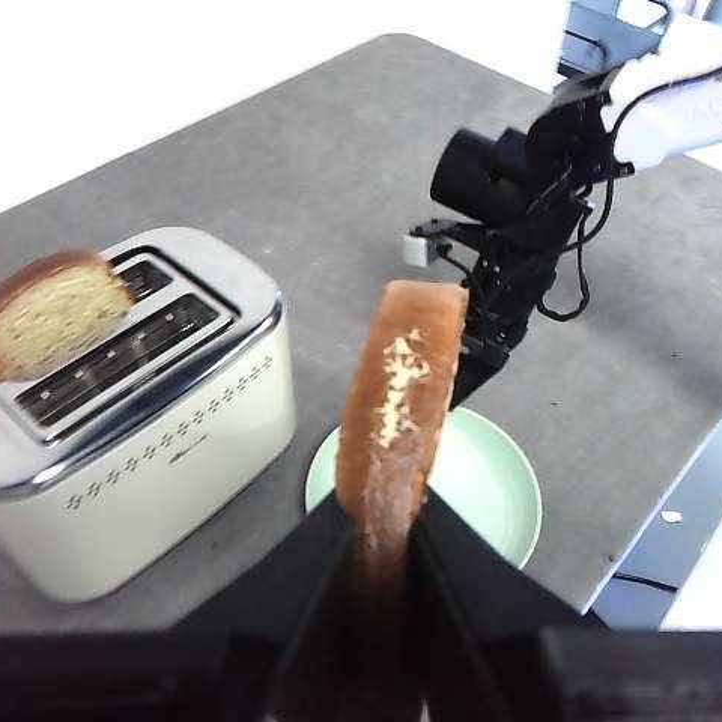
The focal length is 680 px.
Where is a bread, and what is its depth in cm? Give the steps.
Pixel: (57, 307)
Endpoints: (18, 271), (74, 355)
Span in pixels = sqrt((74 - 18)^2 + (355 - 271)^2) = 101 px
Actual span ≈ 6.6 cm
Depth = focal length * actual span / span in pixels = 680 * 6.6 / 101 = 44.4 cm
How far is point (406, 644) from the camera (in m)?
0.109
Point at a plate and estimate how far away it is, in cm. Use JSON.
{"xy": [482, 474], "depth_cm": 59.8}
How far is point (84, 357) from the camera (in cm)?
46.3
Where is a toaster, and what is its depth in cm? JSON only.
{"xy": [91, 465], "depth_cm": 41.9}
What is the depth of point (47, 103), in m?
0.821
